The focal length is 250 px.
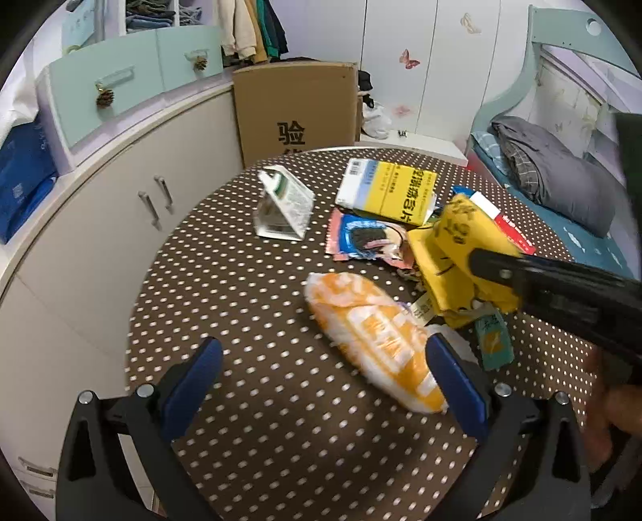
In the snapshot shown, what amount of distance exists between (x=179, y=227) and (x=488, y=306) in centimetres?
30.7

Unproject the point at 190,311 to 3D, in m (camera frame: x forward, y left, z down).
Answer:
(0.182, 0.110, 0.037)

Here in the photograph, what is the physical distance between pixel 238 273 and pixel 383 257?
0.127 metres

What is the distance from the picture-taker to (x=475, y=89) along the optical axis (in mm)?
1009

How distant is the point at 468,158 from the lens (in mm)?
1313

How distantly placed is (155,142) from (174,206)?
0.667 feet

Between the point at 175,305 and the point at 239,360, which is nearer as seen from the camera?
the point at 239,360

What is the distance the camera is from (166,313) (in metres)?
0.180

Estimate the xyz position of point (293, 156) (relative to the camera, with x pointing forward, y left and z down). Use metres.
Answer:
(0.356, 0.046, -0.174)

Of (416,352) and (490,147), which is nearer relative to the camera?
(416,352)

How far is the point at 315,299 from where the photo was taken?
143mm

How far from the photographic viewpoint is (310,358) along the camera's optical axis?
0.534 feet

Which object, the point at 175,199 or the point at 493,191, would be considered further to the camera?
the point at 175,199

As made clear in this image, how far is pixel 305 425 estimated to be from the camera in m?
0.132

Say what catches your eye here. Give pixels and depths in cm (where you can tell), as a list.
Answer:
- bed [602, 251]
- round brown polka-dot table [248, 400]: 14.1 cm
- teal packet [493, 340]: 15.7 cm
- cardboard box [297, 108]: 74.8 cm

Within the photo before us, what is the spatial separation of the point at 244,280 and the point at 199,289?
4.3cm

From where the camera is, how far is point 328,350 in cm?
16.7

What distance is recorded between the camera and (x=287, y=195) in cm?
21.7
